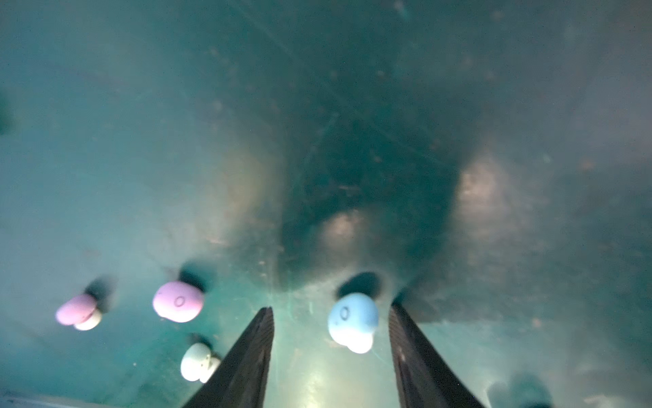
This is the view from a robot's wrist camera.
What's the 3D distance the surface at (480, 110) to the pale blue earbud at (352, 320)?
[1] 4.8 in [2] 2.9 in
2

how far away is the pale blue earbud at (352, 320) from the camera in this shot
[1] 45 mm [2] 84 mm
2

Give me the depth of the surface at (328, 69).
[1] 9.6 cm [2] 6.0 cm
2

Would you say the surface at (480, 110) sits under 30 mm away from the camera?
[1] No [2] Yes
1

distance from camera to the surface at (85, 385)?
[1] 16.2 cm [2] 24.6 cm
2

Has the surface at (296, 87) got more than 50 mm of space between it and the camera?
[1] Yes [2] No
1

